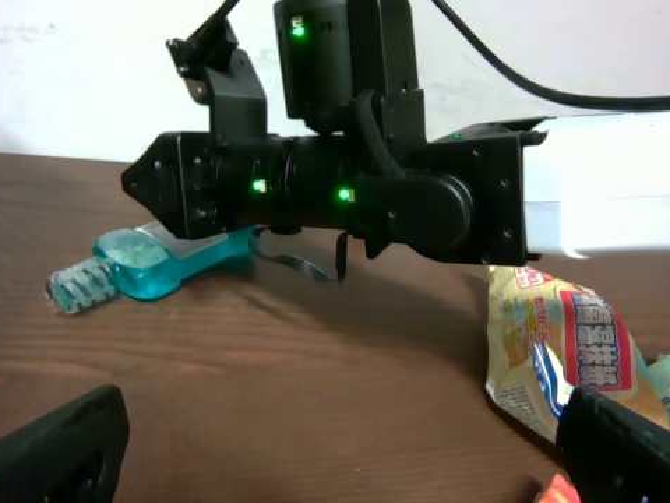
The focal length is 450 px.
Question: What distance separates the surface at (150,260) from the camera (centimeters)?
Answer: 35.5 centimeters.

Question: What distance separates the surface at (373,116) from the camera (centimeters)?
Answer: 22.6 centimeters.

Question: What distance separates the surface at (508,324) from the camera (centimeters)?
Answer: 35.0 centimeters.

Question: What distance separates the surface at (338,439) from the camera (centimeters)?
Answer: 28.8 centimeters.

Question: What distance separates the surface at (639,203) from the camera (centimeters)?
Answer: 17.8 centimeters.

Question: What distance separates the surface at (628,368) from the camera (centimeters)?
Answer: 30.7 centimeters.

